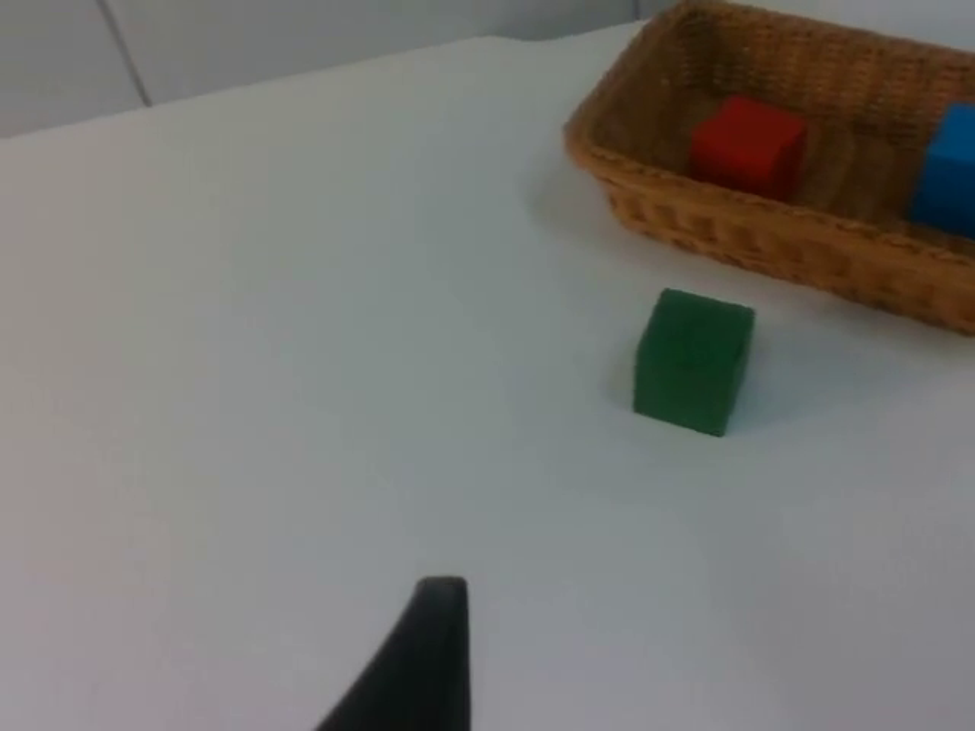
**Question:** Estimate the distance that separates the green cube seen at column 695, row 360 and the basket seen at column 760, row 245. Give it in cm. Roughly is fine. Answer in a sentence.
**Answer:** I'd say 11 centimeters.

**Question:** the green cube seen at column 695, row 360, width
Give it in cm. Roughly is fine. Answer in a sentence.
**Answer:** It measures about 5 centimeters.

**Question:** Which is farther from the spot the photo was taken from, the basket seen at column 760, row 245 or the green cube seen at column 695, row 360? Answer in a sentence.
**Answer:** The farther one is the basket.

